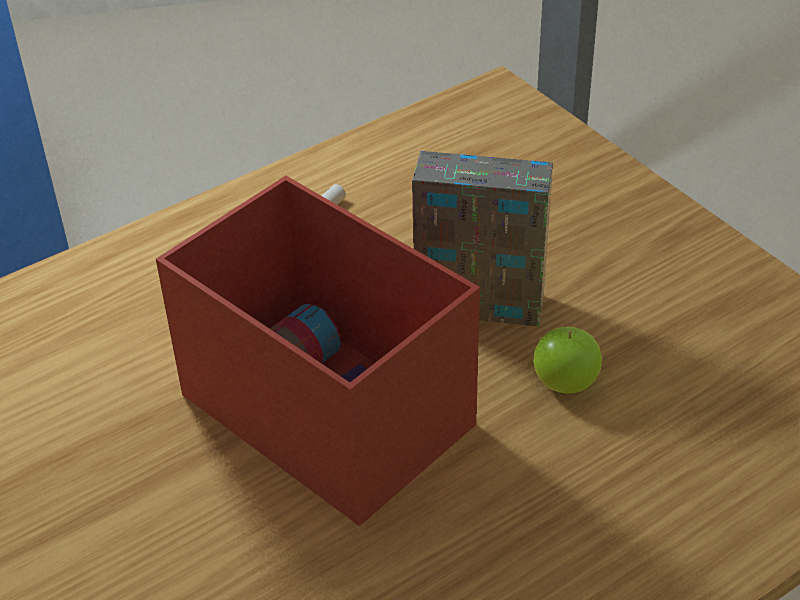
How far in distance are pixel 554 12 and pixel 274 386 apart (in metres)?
1.71

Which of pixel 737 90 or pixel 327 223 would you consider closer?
pixel 327 223

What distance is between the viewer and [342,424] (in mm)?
1360

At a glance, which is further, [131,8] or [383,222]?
[131,8]

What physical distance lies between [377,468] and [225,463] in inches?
8.05

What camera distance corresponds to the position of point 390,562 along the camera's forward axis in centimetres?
142.2

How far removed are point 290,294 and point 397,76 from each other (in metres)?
2.07

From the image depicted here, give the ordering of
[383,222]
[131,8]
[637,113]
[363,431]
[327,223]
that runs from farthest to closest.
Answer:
[131,8], [637,113], [383,222], [327,223], [363,431]

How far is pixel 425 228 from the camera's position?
1.61m

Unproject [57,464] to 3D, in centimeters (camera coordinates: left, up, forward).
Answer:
(39.8, -19.1, 153.4)

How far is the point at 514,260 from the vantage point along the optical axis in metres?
1.62

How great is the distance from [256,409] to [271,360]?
0.11 metres

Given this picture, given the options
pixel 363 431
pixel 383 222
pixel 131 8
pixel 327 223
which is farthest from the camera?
pixel 131 8

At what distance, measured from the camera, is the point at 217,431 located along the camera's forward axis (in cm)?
156.6

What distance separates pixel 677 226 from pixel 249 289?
613mm

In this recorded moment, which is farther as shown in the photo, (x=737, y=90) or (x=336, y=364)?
(x=737, y=90)

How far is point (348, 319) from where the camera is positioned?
163.0cm

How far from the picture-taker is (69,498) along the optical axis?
149.6 cm

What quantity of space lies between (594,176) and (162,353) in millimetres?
677

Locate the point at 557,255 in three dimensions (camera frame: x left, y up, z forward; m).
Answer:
(-0.213, 0.060, 1.785)

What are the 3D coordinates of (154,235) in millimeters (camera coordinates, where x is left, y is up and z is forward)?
(341, 90, 1835)

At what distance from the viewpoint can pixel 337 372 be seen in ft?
5.34

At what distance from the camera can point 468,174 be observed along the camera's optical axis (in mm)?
1565
